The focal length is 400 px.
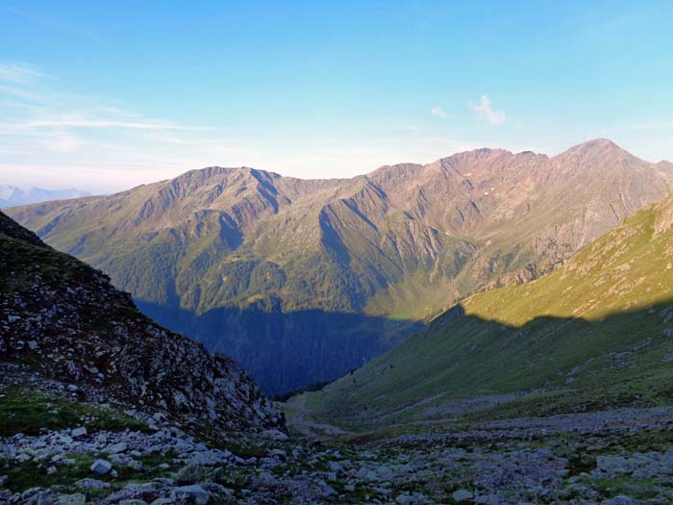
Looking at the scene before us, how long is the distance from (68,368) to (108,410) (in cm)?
870

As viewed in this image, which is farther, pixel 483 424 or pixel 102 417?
pixel 483 424

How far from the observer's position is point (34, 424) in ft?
74.5

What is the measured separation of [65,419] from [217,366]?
28.9m

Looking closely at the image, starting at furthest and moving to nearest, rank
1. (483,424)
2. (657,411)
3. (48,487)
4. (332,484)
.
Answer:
(483,424), (657,411), (332,484), (48,487)

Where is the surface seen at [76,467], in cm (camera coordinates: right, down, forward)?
(-1148, 951, 1758)

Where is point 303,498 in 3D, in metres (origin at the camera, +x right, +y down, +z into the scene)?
(-1.49, 11.07, 17.91)

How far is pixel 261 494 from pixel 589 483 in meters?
17.3

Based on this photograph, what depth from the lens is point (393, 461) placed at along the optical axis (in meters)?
33.8

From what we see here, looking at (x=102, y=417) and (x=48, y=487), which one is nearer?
(x=48, y=487)

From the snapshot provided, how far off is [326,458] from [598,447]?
20.6 metres

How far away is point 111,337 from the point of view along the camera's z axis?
3975 cm

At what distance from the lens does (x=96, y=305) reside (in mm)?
43094

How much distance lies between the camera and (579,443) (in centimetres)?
3198

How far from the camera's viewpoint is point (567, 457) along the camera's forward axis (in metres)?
27.7

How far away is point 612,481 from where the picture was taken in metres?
21.3

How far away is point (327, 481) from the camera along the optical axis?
22.9m

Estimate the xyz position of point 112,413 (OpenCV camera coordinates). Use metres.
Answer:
(-15.46, 11.05, 27.41)

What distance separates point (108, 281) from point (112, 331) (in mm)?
11870

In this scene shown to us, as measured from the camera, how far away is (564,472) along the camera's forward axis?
78.1 ft

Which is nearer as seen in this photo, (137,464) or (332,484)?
(137,464)

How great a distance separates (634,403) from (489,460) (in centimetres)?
3586

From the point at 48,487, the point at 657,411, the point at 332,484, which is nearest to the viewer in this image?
the point at 48,487
